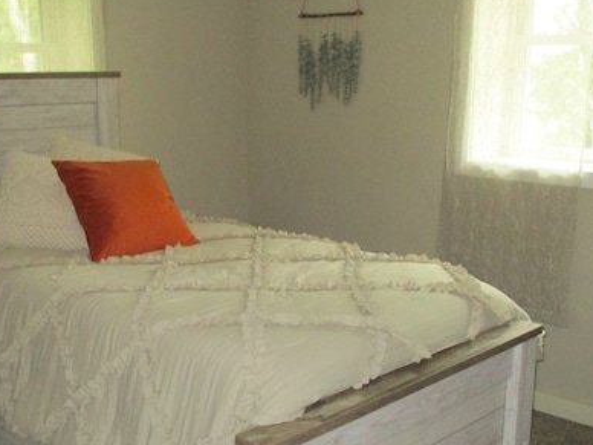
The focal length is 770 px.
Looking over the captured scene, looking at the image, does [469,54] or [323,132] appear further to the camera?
[323,132]

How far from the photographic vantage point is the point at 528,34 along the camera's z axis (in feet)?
10.2

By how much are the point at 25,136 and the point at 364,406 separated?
2062 mm

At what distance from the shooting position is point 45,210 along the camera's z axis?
8.68 ft

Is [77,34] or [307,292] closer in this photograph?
[307,292]

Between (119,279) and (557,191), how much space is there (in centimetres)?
176

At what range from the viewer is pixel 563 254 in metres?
3.07

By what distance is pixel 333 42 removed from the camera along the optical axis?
3826 millimetres

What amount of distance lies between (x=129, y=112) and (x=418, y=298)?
2219mm

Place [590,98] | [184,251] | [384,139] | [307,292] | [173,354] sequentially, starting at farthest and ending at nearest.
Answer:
1. [384,139]
2. [590,98]
3. [184,251]
4. [307,292]
5. [173,354]

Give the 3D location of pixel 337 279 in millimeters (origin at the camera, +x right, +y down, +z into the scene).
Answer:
(115, 164, 2224)

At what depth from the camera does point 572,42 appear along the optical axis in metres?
3.02

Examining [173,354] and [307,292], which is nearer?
[173,354]

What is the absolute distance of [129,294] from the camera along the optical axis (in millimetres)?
2065

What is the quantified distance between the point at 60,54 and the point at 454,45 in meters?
1.72

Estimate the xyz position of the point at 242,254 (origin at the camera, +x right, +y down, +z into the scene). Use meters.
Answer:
(-0.18, 0.11, 2.53)

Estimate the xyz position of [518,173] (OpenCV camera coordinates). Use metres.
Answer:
(0.89, -0.19, 3.15)

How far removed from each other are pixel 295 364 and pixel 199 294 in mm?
487

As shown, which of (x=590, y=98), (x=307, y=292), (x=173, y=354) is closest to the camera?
(x=173, y=354)

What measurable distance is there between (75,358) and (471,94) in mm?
2048

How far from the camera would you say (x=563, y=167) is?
3.04m

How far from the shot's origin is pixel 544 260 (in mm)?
3105

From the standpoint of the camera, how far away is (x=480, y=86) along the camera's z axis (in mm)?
3256
